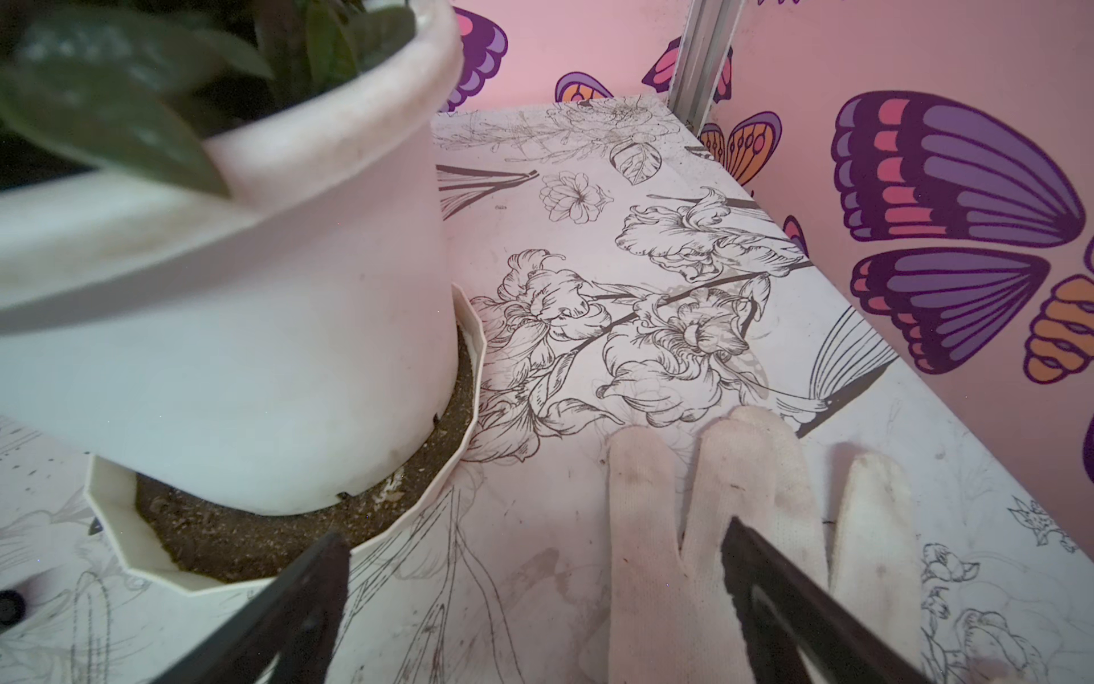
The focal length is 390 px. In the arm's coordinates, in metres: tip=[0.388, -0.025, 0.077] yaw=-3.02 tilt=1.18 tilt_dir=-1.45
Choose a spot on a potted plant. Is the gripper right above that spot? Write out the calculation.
Potted plant: at (229, 333)
Where the gripper would land: (532, 601)
Offset right in the picture ≈ -0.065 m
Offset up in the picture ≈ 0.031 m
Picture right, in the arm's axes = (cos(yaw), sin(yaw)) = (cos(-3.02), sin(-3.02)) = (-0.993, -0.121)
Picture up, in the arm's axes = (-sin(yaw), cos(yaw)) = (0.121, -0.993)
Move = offset right × picture right + offset up × picture up = -0.065 × (-0.993, -0.121) + 0.031 × (0.121, -0.993) = (0.068, -0.023) m
New position = tip + move = (0.388, -0.025) + (0.068, -0.023) = (0.456, -0.048) m
Distance to move = √(0.068² + (-0.023)²) = 0.072 m
Lined up (within 0.02 m)? 0.072 ≥ 0.02, so no
